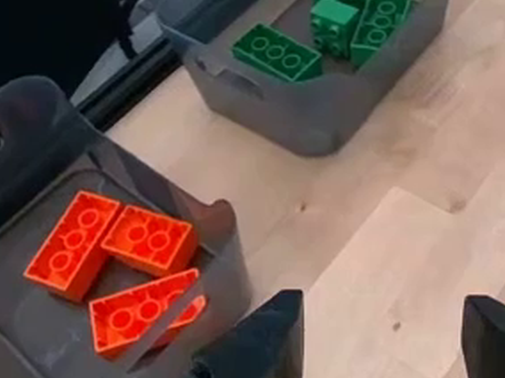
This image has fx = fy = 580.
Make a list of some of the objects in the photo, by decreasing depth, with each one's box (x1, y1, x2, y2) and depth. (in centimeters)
1. green toy brick: [231, 23, 322, 83], 41.7 cm
2. orange toy brick: [101, 206, 197, 277], 34.7 cm
3. orange toy brick: [25, 192, 121, 302], 34.1 cm
4. orange toy brick: [89, 268, 206, 360], 32.2 cm

